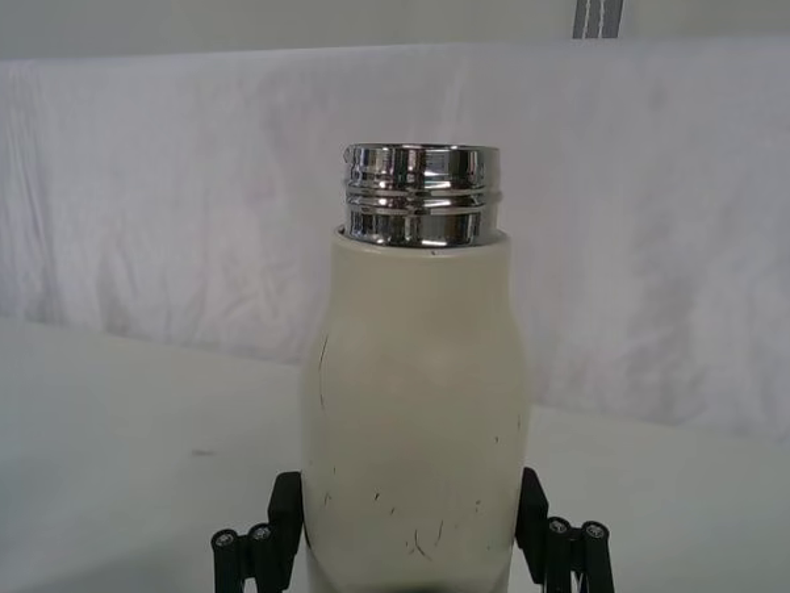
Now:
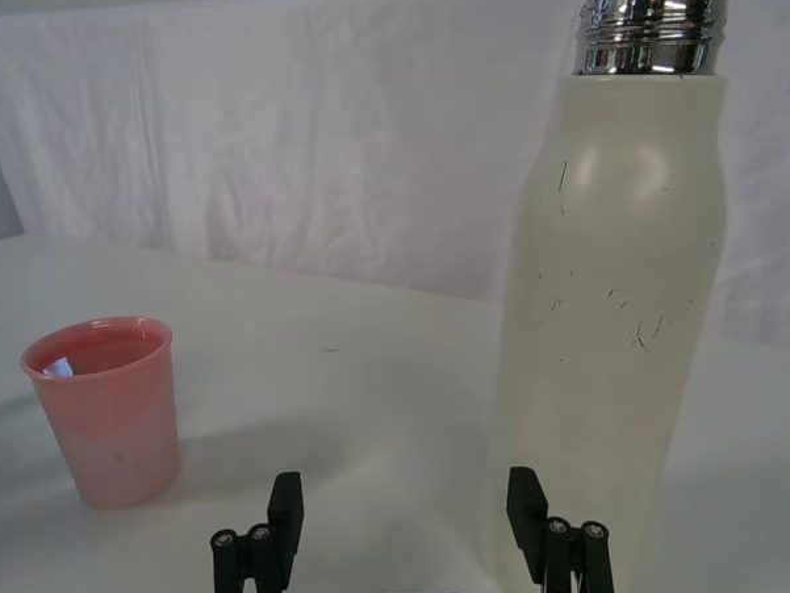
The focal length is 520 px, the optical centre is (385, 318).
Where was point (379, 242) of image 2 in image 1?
[280, 312]
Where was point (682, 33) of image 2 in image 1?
[450, 200]
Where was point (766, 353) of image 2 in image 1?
[664, 433]
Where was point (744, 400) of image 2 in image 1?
[638, 496]
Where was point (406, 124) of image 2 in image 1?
[302, 192]
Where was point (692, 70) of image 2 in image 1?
[467, 242]
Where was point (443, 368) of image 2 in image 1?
hidden
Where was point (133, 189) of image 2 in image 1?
[17, 253]
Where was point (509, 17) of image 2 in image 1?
[399, 90]
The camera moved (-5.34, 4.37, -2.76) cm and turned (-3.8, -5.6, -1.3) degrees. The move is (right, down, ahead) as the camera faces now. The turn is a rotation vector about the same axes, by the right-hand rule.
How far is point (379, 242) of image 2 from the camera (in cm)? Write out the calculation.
In image 1: (280, 312)
Lens distortion: small
Corrected for the turn = (280, 312) rotated by (3.8, 5.6, 1.3) degrees = (332, 276)
Shift in x = 332 − 379 = -47 px
Pixels from centre = 332 − 385 = -53 px
Depth = (focal length × move right − pixels from centre × move ahead) / shift = (520 × (-5.34) − (-53) × (-2.76)) / (-47) = (-2776.8 − 146.28) / (-47) = -2923.08 / (-47) = 62.2 cm
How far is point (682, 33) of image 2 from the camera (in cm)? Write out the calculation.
In image 1: (450, 200)
Lens distortion: small
Corrected for the turn = (450, 200) rotated by (3.8, 5.6, 1.3) degrees = (507, 163)
Shift in x = 507 − 682 = -175 px
Pixels from centre = 507 − 385 = 122 px
Depth = (focal length × move right − pixels from centre × move ahead) / shift = (520 × (-5.34) − 122 × (-2.76)) / (-175) = (-2776.8 − (-336.72)) / (-175) = -2440.08 / (-175) = 13.9 cm
